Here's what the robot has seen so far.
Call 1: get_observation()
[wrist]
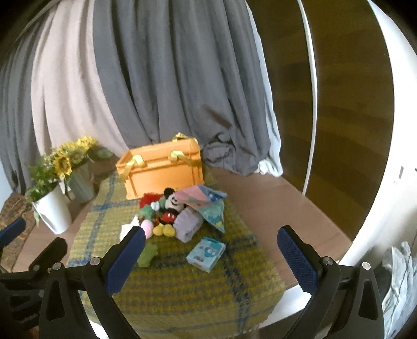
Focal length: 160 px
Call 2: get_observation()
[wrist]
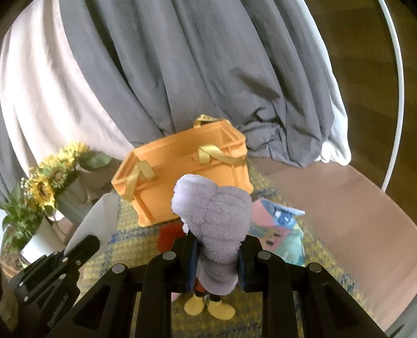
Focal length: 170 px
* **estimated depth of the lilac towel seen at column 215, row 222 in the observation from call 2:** 90 millimetres.
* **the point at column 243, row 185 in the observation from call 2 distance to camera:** 382 millimetres.
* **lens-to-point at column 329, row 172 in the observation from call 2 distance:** 382 millimetres.
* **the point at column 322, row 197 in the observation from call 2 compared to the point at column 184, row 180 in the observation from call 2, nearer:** The point at column 184, row 180 in the observation from call 2.
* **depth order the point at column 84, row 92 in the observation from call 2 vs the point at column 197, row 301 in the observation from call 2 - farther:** The point at column 84, row 92 in the observation from call 2.
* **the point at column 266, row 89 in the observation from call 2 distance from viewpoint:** 413 millimetres.
